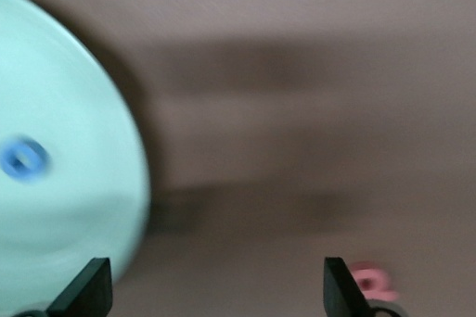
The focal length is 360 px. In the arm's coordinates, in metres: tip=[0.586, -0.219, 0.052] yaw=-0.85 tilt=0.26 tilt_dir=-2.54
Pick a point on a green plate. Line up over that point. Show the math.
Green plate: at (45, 185)
Where the gripper would land: (226, 200)
Offset right in the picture: about -0.104 m
Offset up in the picture: about 0.015 m
Picture right, in the arm's axes = (cos(yaw), sin(yaw)) = (cos(-0.85), sin(-0.85)) = (0.660, -0.751)
Picture up, in the arm's axes = (-sin(yaw), cos(yaw)) = (0.751, 0.660)
Move = offset right * picture right + offset up * picture up = -0.104 * (0.660, -0.751) + 0.015 * (0.751, 0.660) = (-0.057, 0.088) m
New position = tip + move = (0.586, -0.219) + (-0.057, 0.088) = (0.529, -0.131) m
Length of the move = sqrt((-0.057)^2 + 0.088^2) = 0.105 m
Already lined up (within 0.02 m)? 0.105 >= 0.02, so no
